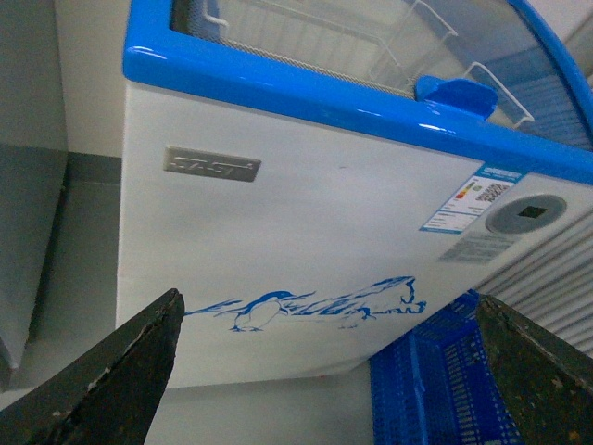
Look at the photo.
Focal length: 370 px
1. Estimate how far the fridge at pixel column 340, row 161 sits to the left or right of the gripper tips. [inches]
1.1 right
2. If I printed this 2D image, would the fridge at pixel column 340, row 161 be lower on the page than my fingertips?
no
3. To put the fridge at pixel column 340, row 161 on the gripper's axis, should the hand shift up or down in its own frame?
down
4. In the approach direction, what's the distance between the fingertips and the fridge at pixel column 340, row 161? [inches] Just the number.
8.1
